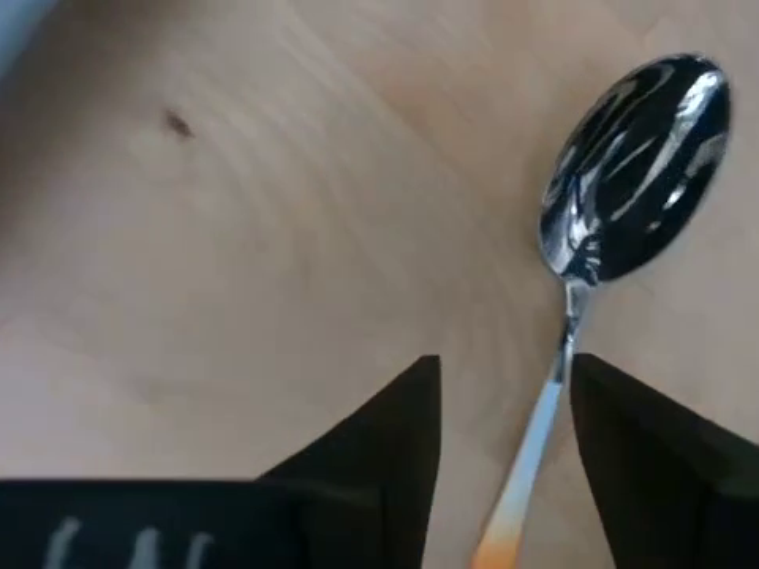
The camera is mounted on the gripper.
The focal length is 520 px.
1. How far is the spoon at (642, 165) from the end of the gripper fingers? Measure in mm. No need to be exact. Format: JSON
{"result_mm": 50}
